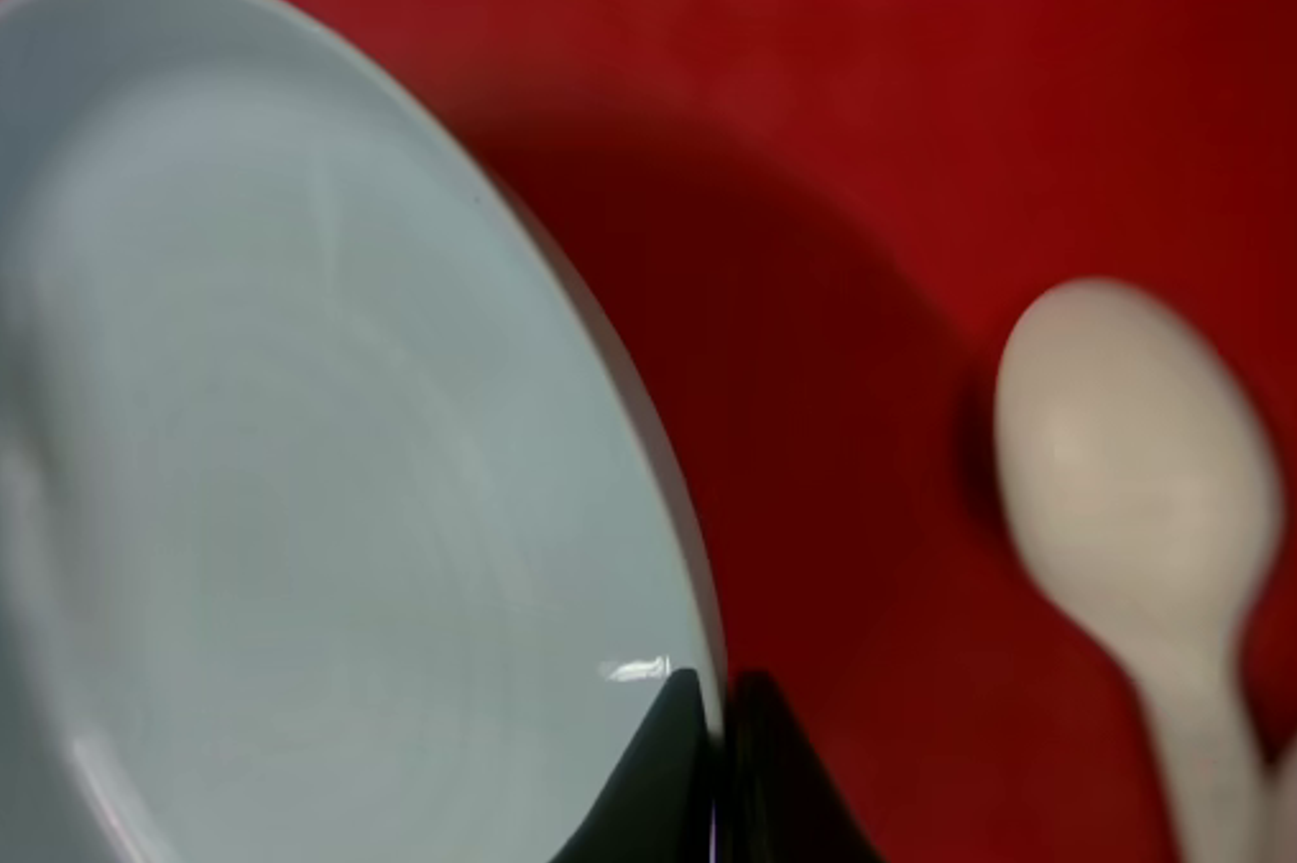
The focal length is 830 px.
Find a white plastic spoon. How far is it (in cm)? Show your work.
Location: (1139, 473)
Edge pixels: (1076, 616), (1280, 505)
Size in the image = √((1280 − 1076)² + (616 − 505)²) = 232 px
True size ≈ 2.9 cm
Distance = focal length × true size / size in the image = 830 × 2.9 / 232 = 10.4 cm
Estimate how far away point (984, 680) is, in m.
0.12
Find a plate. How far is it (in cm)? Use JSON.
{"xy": [315, 606], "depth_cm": 14.3}
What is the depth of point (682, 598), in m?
0.12
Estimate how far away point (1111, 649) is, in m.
0.11
